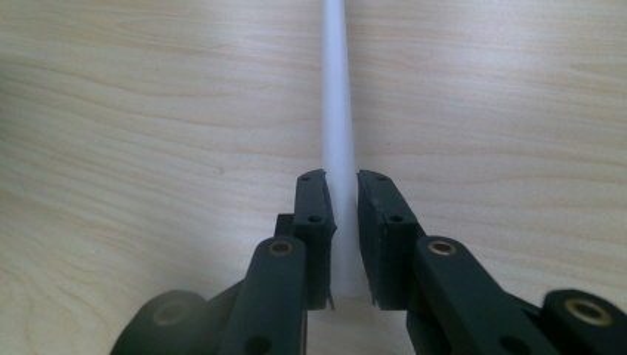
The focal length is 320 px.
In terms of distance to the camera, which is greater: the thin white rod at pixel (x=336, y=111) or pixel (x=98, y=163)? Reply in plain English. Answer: Pixel (x=98, y=163) lies farther out.
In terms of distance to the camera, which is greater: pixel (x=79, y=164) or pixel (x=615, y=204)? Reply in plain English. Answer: Pixel (x=79, y=164) lies farther out.
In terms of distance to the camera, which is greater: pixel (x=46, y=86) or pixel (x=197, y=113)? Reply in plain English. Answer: Pixel (x=46, y=86) lies farther out.
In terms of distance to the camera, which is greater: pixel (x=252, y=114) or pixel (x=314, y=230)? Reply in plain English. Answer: Pixel (x=252, y=114) lies farther out.
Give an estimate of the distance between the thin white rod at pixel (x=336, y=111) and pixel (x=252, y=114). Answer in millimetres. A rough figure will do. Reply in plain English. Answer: ~58 millimetres
